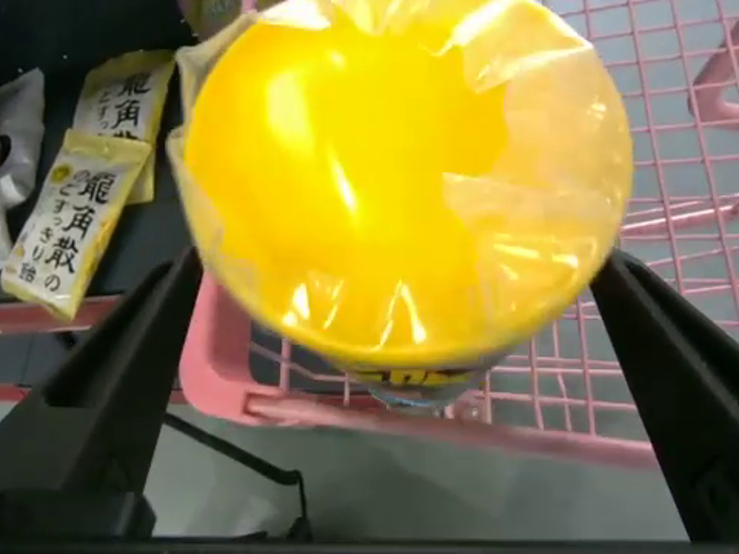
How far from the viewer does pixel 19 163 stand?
1.887 feet

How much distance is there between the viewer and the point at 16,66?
614mm

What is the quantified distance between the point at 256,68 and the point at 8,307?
0.597m

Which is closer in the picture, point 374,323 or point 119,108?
point 374,323

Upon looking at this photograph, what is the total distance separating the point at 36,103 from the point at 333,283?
2.329 feet

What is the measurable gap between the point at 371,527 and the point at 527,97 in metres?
0.894

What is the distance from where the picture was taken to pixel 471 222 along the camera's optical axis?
69 mm

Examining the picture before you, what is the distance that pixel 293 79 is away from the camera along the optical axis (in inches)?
2.98

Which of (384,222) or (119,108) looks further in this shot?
(119,108)

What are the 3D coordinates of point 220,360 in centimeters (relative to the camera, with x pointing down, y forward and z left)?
(3.0, 18.1, 5.3)

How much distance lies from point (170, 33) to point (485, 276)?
596 millimetres

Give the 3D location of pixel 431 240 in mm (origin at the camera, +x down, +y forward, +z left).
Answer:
(-5, 69, -8)

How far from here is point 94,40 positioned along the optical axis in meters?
0.565

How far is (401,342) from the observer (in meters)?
0.067

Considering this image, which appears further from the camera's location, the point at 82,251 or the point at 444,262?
the point at 82,251

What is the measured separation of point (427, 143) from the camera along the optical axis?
71mm

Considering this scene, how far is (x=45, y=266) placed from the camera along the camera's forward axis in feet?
1.639

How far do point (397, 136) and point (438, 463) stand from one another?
847 millimetres

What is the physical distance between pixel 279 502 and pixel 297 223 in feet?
2.876

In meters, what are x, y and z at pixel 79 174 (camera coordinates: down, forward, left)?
(-0.109, 0.531, 0.309)

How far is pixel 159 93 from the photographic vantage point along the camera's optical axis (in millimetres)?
538
